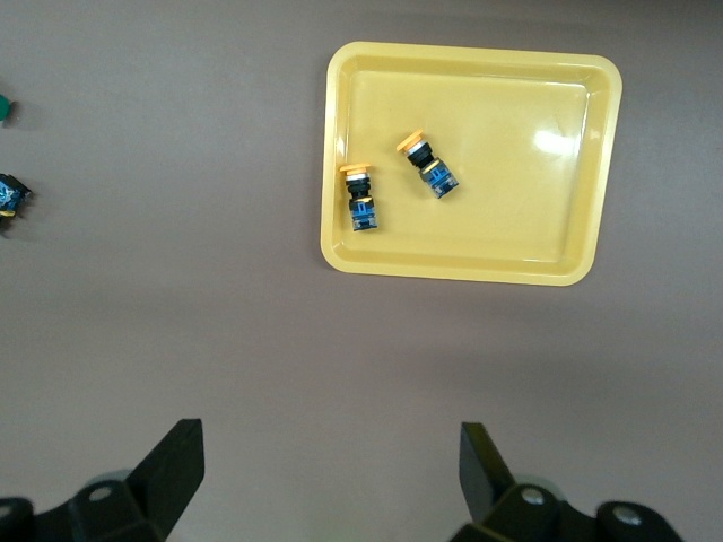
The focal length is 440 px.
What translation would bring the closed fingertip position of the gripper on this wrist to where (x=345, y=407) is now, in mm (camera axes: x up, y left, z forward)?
(-125, 16, 437)

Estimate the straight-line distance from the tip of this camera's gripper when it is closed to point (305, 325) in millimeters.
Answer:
423

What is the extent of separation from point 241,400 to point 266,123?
0.370 metres

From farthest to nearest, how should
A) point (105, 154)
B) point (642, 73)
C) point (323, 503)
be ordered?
point (323, 503)
point (105, 154)
point (642, 73)

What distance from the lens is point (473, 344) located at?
0.578 metres

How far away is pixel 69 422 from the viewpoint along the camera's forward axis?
24.47 inches

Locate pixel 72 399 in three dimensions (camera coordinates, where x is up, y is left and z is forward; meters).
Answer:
(-0.180, 0.414, 0.614)

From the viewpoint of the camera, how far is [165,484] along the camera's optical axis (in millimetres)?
121

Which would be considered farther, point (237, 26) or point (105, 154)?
point (105, 154)

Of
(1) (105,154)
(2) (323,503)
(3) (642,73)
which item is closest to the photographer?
(3) (642,73)

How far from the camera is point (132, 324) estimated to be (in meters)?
0.590

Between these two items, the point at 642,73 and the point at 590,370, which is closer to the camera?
the point at 642,73

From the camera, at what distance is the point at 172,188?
1.815ft

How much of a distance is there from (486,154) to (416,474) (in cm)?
44.6

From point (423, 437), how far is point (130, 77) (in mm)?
599

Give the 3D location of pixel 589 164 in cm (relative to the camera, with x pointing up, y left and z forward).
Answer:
(13.1, -27.1, 52.4)

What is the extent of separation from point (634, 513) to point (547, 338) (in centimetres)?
51.3

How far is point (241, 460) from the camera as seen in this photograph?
2.042 feet

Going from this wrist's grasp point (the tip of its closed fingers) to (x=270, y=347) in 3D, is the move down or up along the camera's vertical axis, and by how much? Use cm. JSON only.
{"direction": "down", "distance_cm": 4.1}

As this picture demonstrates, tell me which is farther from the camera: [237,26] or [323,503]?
[323,503]

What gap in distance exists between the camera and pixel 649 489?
0.608m

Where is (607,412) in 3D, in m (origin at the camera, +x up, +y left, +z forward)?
(-0.190, -0.330, 0.589)

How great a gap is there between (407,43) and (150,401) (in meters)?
0.580

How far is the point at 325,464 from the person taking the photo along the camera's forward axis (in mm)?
619

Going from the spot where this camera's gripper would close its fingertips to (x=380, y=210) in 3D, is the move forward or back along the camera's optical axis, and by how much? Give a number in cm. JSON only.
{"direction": "forward", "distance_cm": 38.8}

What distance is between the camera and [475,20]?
0.504 m

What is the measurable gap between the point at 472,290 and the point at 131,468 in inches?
21.67
